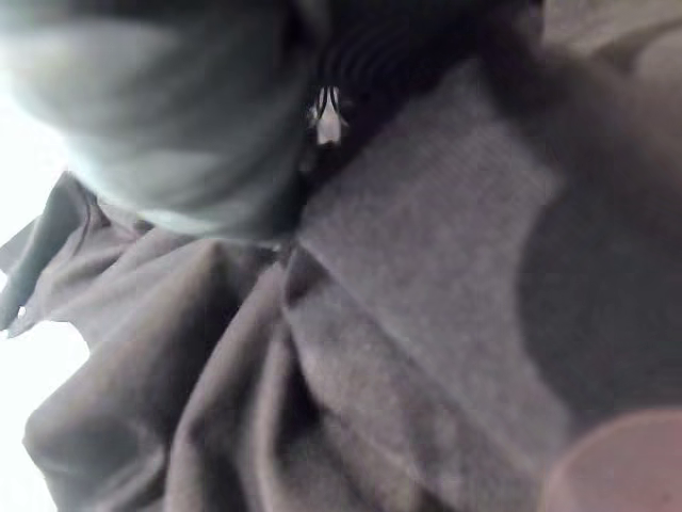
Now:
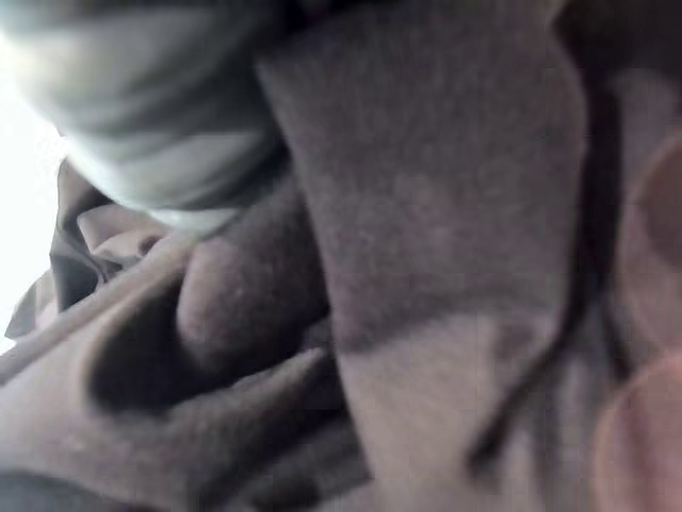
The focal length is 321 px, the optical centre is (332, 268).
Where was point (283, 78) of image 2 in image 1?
moved
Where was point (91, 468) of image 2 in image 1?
out of view
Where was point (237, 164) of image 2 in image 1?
moved
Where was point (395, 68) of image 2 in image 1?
moved
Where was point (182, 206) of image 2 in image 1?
on the gripper
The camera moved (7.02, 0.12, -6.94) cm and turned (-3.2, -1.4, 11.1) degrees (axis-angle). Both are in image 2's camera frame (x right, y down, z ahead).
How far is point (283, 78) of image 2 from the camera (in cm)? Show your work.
Same point in image 1: it moved, so can't triangulate
Depth ≈ 5.2 cm
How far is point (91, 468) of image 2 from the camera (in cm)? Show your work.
Same point in image 1: out of view, so can't triangulate
Depth ≈ 6.5 cm
